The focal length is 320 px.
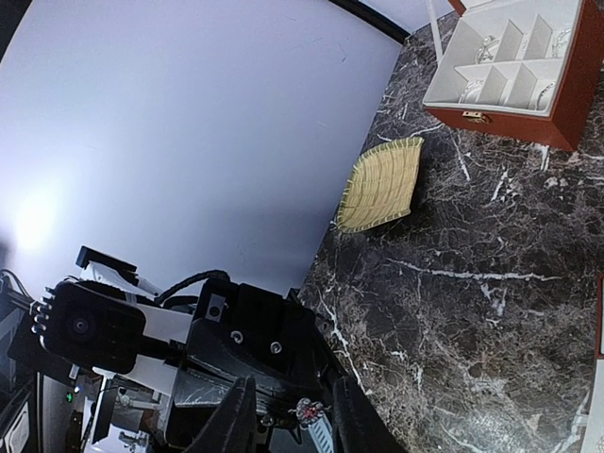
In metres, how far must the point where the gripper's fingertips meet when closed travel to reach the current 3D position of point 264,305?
0.093

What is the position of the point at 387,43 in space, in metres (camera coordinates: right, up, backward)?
(0.248, 0.483, -0.734)

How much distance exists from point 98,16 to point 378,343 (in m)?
0.883

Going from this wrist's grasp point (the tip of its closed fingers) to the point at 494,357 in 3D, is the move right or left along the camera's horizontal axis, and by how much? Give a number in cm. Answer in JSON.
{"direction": "right", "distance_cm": 19.0}

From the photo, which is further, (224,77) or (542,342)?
(224,77)

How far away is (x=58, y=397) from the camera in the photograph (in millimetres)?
4144

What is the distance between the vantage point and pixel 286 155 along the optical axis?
72.3 cm

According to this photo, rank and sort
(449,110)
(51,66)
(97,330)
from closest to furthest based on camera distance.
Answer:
(97,330)
(449,110)
(51,66)

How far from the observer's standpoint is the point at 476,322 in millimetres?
286

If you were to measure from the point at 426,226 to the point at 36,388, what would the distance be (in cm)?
592.3

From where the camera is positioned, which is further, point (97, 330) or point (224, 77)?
point (224, 77)

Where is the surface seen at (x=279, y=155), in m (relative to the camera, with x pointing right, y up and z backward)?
(-0.030, 0.163, -0.719)

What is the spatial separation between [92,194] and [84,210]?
0.042 metres

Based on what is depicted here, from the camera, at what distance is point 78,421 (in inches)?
171.24

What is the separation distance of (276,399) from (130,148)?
0.682 metres

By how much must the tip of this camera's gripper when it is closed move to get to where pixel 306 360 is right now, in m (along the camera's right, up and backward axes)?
(0.006, -0.016, -0.061)

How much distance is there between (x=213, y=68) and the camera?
0.649m

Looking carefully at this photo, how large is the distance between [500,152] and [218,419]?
395 millimetres

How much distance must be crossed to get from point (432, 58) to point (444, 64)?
18.1cm

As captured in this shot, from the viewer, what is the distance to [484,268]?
302mm

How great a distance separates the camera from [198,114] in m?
0.661

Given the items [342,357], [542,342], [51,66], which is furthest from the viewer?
[51,66]

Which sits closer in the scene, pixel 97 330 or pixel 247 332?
pixel 97 330

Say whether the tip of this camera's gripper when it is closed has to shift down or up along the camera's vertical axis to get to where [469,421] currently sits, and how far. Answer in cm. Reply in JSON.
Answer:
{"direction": "down", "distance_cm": 13.3}

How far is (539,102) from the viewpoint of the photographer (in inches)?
10.85

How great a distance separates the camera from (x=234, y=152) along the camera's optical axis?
0.694 metres

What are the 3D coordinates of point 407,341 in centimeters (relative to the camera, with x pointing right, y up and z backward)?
(14.2, -14.1, -36.9)
